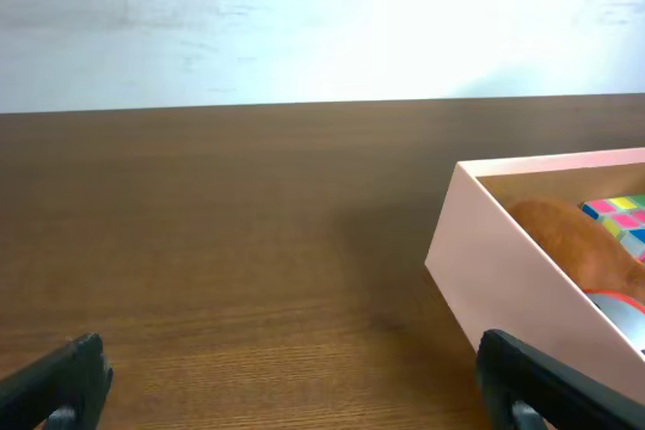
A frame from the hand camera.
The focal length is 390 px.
Looking at this frame, how far are the fingertips from the brown plush toy at (583, 249), in cm?
22.2 centimetres.
